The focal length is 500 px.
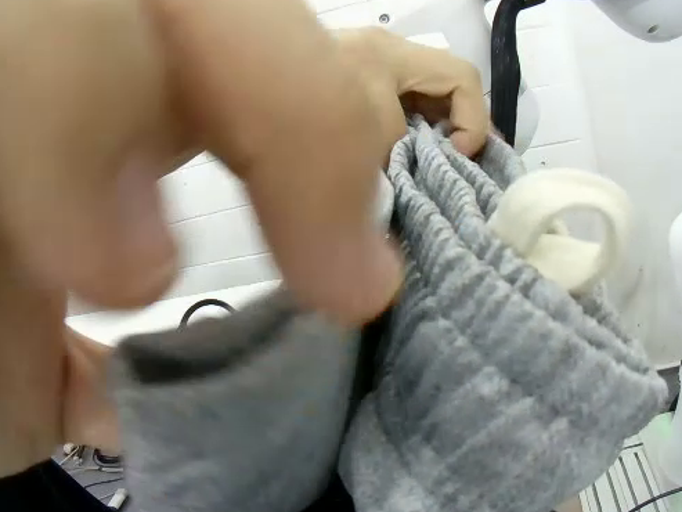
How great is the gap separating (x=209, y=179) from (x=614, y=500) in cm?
159.7

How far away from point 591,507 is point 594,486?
0.151ft

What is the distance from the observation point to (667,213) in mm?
1517

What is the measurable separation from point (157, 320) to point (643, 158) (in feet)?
5.417

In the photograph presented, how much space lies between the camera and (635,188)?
151.7 cm

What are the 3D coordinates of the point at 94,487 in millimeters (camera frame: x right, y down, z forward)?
(-1133, 1071, 1947)

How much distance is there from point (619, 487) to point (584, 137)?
3.953ft

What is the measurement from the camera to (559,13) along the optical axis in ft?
4.496

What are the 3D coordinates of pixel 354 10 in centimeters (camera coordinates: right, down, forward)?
(5.4, -82.8, 155.1)

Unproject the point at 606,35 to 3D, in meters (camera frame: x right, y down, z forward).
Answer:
(0.867, -0.718, 1.358)

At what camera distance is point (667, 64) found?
4.397 feet

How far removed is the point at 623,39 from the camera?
4.422 ft

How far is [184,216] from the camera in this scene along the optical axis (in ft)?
6.014

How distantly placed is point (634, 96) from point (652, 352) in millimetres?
993

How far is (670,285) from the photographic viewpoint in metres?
1.604

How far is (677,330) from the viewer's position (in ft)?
5.433

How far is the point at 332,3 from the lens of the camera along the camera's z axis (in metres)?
1.546
